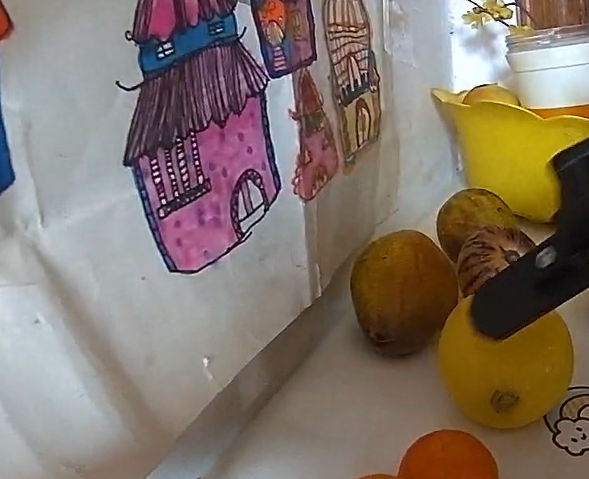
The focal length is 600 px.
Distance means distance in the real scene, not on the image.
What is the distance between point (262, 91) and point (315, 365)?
0.423ft

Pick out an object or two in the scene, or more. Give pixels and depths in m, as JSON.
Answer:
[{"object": "lemon", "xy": [503, 360], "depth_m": 0.201}]

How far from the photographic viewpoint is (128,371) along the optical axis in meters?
0.157

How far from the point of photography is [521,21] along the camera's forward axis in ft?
1.790

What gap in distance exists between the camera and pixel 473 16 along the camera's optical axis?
0.495 m

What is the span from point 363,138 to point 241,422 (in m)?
0.174

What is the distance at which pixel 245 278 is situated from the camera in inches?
8.70

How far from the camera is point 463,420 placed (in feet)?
0.752

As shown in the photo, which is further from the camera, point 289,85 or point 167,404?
point 289,85

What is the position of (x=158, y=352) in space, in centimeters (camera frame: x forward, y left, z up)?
(17.2, 4.1, -3.3)

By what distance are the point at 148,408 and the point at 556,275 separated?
12.1 centimetres

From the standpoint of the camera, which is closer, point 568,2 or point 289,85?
point 289,85

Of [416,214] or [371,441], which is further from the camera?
[416,214]

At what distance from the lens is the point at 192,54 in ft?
0.636

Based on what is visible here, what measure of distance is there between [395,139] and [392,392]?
213 millimetres

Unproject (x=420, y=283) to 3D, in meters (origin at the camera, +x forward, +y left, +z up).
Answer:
(0.273, -0.059, -0.020)

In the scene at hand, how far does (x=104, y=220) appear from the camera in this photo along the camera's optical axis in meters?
0.163

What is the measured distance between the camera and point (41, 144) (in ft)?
0.466
